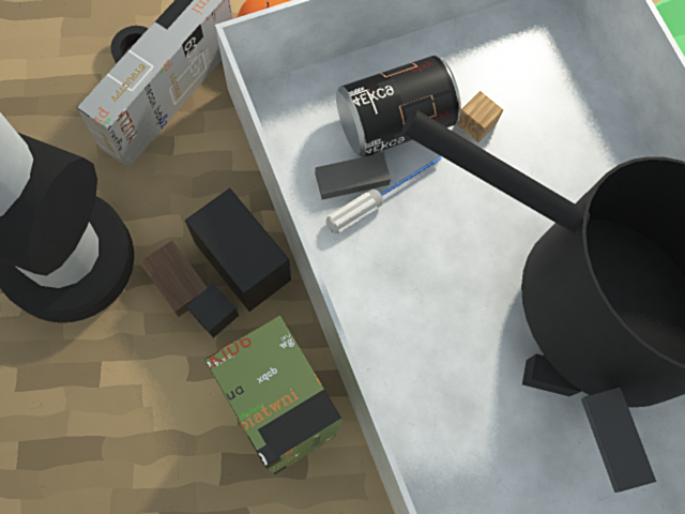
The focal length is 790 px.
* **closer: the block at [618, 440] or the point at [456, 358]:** the block at [618, 440]
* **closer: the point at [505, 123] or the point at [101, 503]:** the point at [101, 503]
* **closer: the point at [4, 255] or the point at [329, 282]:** the point at [4, 255]
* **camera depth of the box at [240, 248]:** 72 cm
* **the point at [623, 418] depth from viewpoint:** 66 cm
